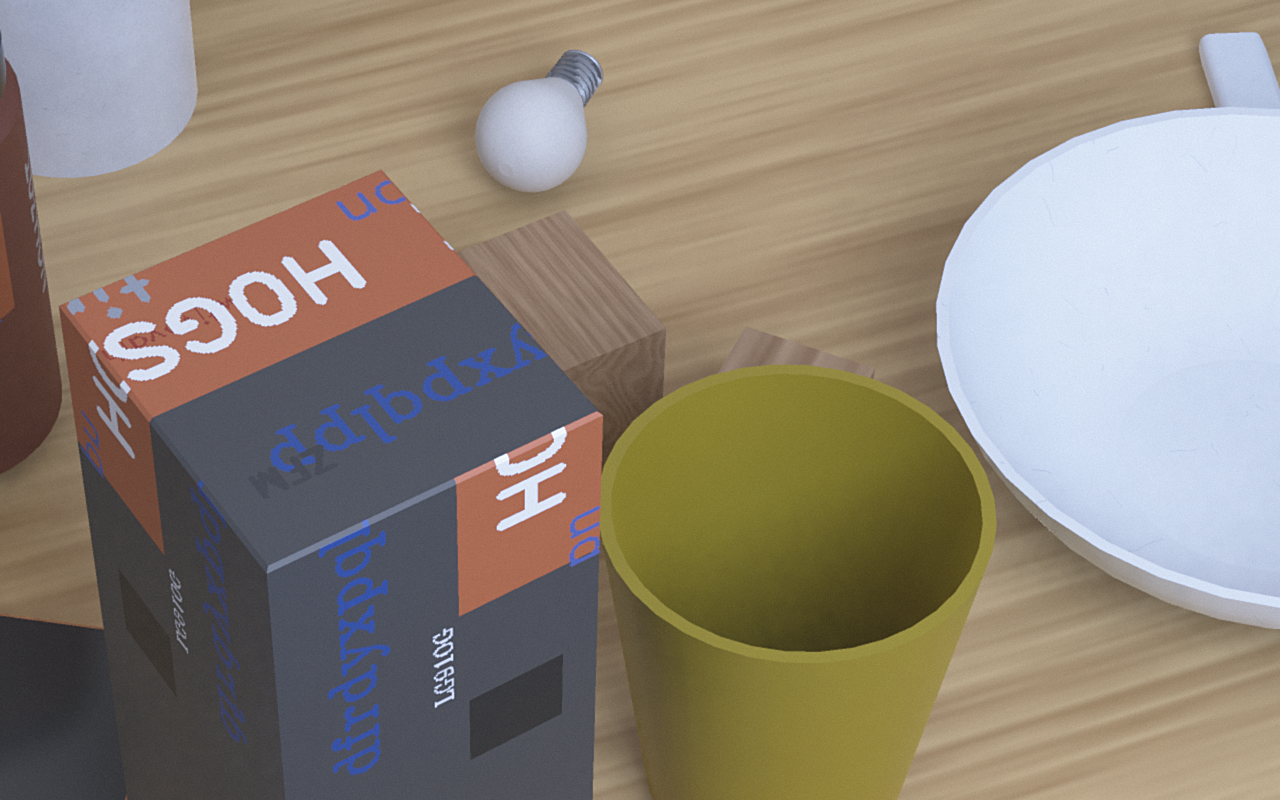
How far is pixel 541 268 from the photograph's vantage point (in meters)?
0.843

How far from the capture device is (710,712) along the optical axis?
72.7 centimetres

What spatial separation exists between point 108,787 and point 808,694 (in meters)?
0.174

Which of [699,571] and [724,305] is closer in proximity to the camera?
[699,571]

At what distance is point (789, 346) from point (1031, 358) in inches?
2.68

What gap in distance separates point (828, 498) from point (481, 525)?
0.616 ft

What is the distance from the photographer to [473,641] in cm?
62.9

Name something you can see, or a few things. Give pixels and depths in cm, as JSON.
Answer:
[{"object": "cup", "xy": [794, 565], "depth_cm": 79.4}]

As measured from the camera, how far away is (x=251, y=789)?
643 millimetres

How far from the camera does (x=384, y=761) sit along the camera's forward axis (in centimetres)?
63.7

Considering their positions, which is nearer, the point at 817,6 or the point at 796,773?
the point at 796,773

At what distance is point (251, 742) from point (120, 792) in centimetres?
15.8

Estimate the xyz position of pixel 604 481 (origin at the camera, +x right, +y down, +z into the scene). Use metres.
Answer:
(-0.008, 0.018, 0.736)

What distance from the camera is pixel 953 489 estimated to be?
2.459 feet

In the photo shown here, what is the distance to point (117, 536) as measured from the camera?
2.140 ft

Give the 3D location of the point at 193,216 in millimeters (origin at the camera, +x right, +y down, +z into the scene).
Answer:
(-122, -50, 924)

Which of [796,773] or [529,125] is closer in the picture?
[796,773]

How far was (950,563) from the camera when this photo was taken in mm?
755
